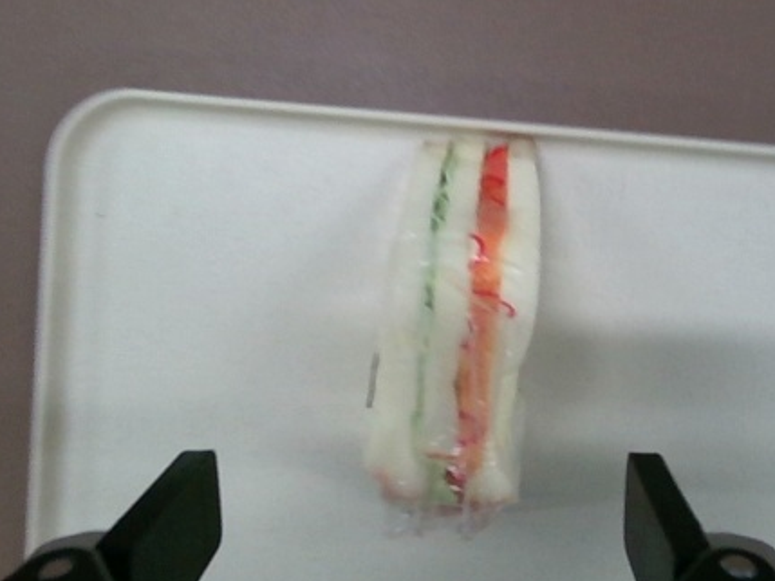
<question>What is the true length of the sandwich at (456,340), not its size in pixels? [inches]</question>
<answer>5.6 inches</answer>
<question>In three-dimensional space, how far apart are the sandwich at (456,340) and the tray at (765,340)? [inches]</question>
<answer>5.6 inches</answer>
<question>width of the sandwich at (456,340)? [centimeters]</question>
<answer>5.2 centimeters</answer>
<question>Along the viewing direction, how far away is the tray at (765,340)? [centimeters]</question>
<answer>29.4 centimeters</answer>
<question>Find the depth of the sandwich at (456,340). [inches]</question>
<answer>9.2 inches</answer>
